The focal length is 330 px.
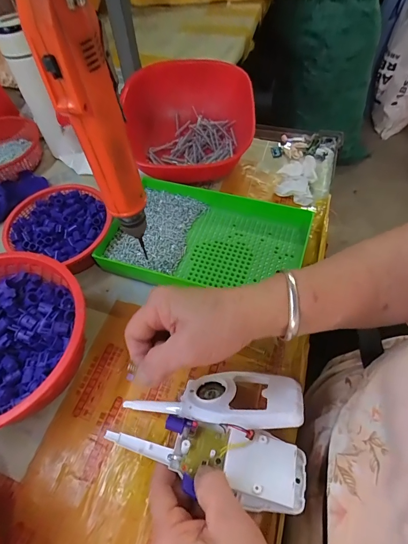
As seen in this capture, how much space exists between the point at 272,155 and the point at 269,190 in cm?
9.0

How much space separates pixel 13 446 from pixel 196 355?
0.228 metres

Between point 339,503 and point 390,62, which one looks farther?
point 390,62

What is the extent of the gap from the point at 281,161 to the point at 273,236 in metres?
0.167

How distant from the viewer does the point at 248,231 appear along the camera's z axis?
442mm

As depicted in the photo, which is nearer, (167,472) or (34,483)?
(167,472)

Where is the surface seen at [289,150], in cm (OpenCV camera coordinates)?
(13.9, -19.8, 54.1)

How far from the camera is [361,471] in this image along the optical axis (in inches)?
9.69

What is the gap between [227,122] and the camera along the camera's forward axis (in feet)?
1.756

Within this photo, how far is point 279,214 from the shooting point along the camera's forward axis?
44.3 cm

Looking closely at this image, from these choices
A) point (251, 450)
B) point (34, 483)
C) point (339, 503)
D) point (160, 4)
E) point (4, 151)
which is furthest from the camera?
point (160, 4)

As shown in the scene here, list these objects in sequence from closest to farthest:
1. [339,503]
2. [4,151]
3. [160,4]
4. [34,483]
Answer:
1. [339,503]
2. [34,483]
3. [4,151]
4. [160,4]

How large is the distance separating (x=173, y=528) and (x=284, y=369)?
0.179 meters

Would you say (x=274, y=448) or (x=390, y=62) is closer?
(x=274, y=448)

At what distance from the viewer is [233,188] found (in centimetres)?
51.9

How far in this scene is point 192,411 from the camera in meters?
0.301

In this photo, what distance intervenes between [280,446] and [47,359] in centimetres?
22.9

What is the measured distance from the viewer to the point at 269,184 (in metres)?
0.489

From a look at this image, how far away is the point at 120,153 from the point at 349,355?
353mm

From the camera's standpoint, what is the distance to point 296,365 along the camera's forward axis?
0.350 metres

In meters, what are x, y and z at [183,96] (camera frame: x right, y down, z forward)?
(-0.032, -0.280, 0.533)

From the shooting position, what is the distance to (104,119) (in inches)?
8.28

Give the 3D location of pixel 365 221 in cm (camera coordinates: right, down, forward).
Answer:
(63.2, -19.6, 130.4)
